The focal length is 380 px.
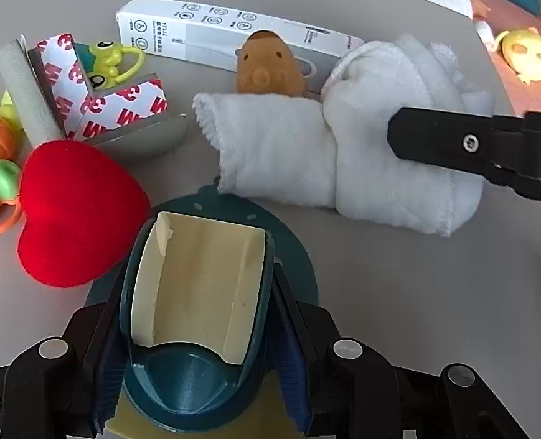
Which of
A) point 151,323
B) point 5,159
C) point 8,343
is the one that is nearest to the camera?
point 151,323

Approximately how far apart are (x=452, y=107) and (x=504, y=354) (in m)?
0.101

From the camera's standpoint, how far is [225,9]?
19.4cm

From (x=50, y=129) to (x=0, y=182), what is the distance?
30mm

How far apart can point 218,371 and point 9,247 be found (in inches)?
3.91

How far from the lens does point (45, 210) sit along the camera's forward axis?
99mm

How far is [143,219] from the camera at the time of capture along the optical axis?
0.394 ft

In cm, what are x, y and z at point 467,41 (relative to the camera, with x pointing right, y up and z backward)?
(18.9, 15.5, -29.3)

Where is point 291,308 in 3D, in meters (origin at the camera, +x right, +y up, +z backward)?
(0.005, -0.021, -0.091)

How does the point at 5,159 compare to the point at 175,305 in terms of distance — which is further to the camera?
the point at 5,159

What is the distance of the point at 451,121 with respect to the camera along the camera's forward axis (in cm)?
10.8

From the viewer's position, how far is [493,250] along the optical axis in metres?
0.160

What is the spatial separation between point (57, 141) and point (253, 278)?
0.076 metres

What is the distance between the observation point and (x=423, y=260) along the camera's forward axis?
5.94 inches

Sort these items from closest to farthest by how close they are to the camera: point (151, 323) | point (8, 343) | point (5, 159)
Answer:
point (151, 323) < point (8, 343) < point (5, 159)

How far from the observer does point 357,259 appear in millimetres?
146

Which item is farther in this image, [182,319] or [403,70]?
[403,70]

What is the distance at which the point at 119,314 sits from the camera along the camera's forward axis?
0.278 ft

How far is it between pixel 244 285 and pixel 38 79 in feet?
0.373

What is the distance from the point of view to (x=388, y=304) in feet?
0.450

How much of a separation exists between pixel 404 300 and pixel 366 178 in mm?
49

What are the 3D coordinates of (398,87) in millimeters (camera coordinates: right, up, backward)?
(49, 47, -130)

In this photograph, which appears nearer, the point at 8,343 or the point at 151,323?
the point at 151,323
